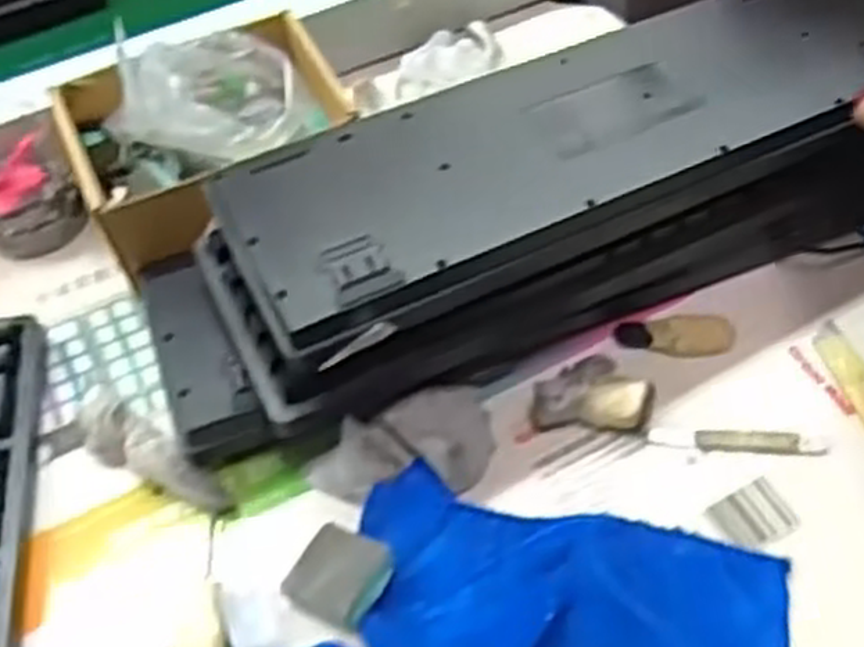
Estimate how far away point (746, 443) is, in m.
0.56
